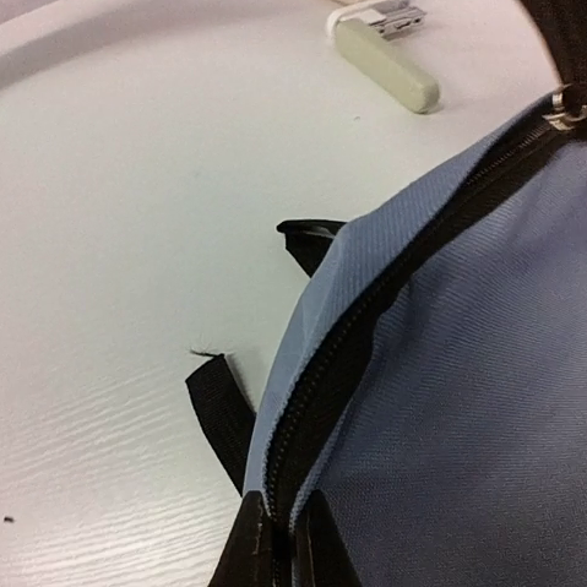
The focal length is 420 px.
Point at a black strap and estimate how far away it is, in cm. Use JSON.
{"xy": [226, 416], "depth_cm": 19.6}
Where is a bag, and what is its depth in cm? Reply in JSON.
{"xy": [474, 420], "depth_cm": 17.6}
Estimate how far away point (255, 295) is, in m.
0.223
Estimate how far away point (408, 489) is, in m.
0.163
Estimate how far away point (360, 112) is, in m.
0.282
